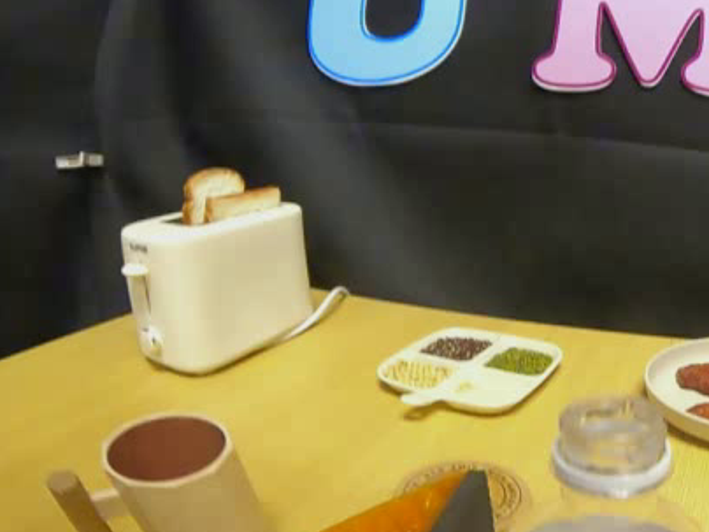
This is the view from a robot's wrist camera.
Q: How far is the spot at pixel <469, 392> from me, looking through this camera?
A: about 48.7 centimetres
Q: Between the spot at pixel <453, 102> and the spot at pixel <594, 355>, which is further from where the shot was taken?
A: the spot at pixel <453, 102>
Q: Say whether the white divided tray at <474, 369> sits closer to the lens than the spot at pixel <615, 246> does. Answer yes or no.
A: yes
Q: How far is the cream toaster at <216, 285> from me, looking through this camera?
A: about 60.6 centimetres
Q: Please report the distance between the lens and the spot at pixel <357, 93>.
A: about 85.2 centimetres
Q: Quick one: the spot at pixel <288, 167> nearer the lens than the spot at pixel <508, 213>? Answer yes or no.
A: no
